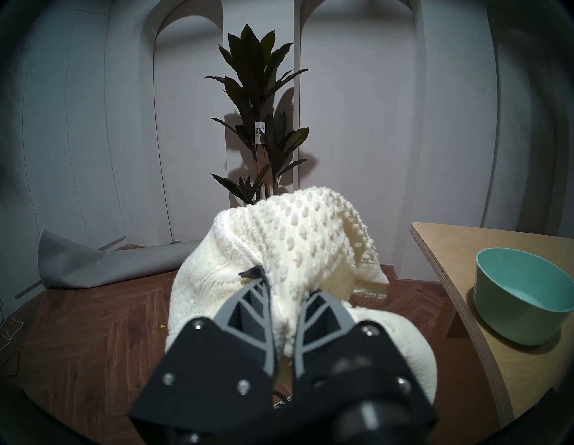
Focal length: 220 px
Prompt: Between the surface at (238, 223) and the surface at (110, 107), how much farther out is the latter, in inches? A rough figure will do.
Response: 59

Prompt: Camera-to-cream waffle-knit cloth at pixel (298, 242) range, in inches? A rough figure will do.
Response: 4

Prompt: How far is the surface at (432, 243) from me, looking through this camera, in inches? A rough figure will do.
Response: 13

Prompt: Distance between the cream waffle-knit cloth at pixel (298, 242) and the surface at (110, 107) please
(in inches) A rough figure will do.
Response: 94

